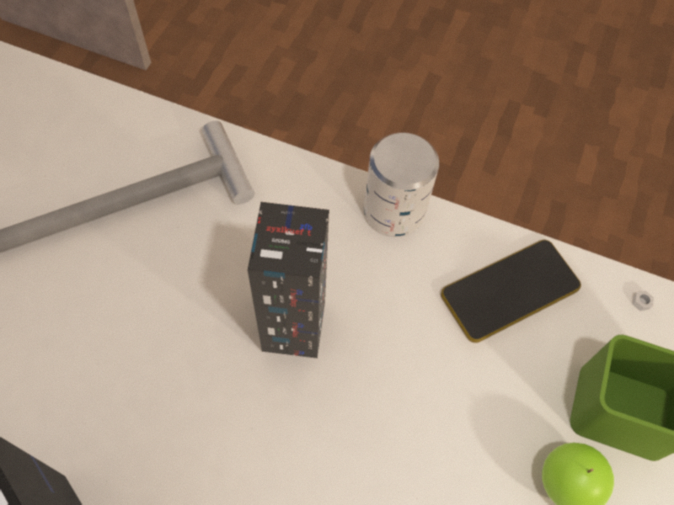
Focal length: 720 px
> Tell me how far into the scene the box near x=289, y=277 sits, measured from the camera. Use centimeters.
59.7
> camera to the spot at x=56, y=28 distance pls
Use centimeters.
205.5
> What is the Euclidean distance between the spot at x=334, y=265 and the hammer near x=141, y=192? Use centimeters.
24.1
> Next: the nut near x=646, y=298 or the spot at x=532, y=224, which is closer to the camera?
nut near x=646, y=298
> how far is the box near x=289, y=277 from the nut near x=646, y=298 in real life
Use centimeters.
44.6
